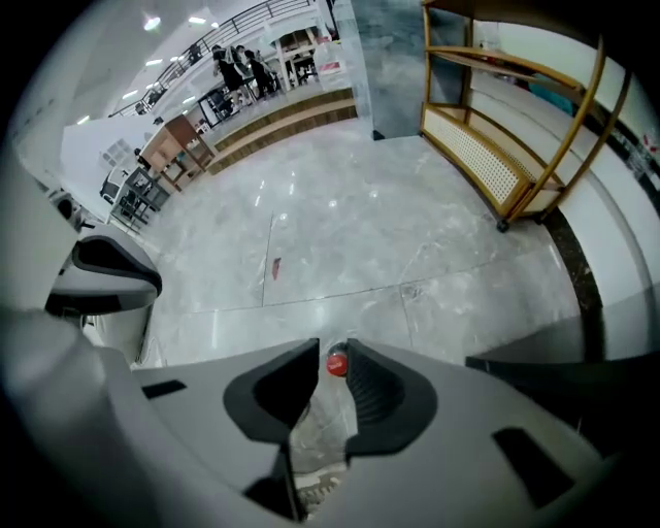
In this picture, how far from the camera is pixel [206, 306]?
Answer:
~531 millimeters
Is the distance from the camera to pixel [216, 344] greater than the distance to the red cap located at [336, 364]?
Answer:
Yep
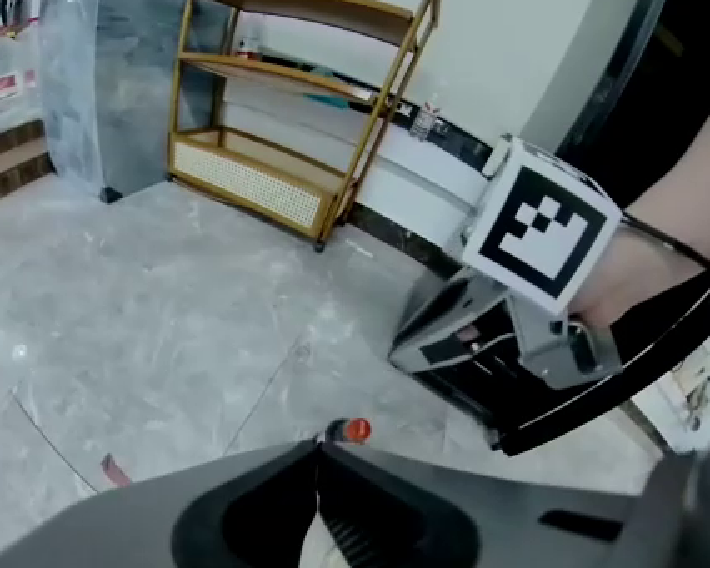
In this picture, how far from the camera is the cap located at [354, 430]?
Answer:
~298 millimeters
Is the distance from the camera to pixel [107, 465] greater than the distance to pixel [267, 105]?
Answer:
Nope
